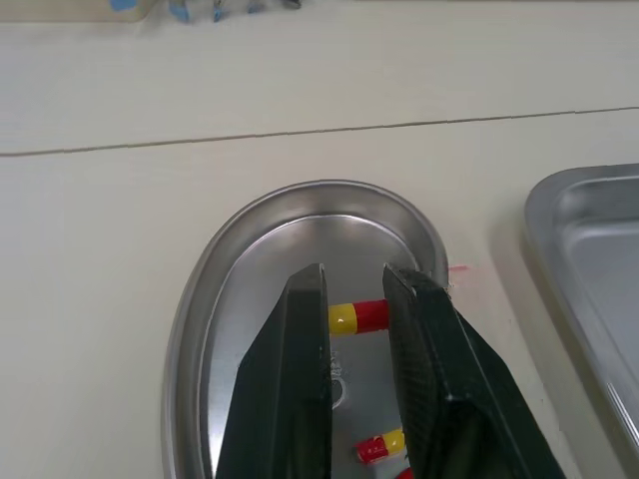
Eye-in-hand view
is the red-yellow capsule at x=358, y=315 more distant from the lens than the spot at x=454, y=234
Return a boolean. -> false
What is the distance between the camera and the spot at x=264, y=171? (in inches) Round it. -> Approximately 10 inches.
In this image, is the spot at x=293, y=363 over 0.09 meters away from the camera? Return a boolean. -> false
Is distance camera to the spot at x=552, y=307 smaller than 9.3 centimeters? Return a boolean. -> false
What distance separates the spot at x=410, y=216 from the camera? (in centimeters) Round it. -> It's roughly 19 centimeters from the lens.
